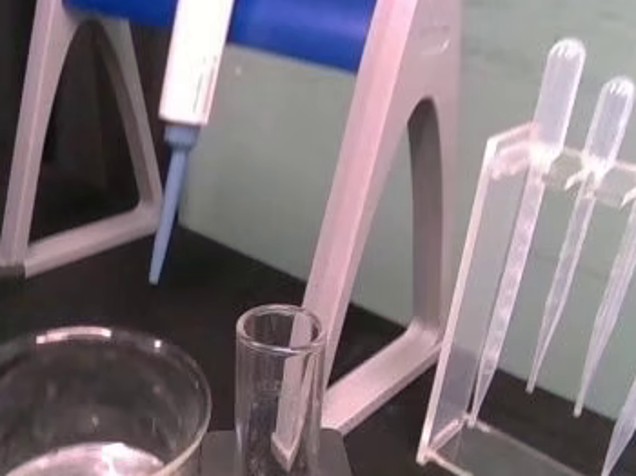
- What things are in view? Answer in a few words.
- Pipette, stand, glass tube, round glass container, droppers, clear rack
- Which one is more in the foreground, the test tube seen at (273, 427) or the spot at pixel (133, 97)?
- the test tube seen at (273, 427)
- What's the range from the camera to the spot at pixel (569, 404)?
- 18.7 inches
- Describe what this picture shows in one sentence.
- A pipette with a blue tip hangs from a stand on a black surface, with a round glass container and a clear glass tube in front and plastic droppers in a clear rack to the right.
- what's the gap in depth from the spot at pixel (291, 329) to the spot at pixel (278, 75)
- 29.6 inches
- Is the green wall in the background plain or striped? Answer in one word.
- Plain
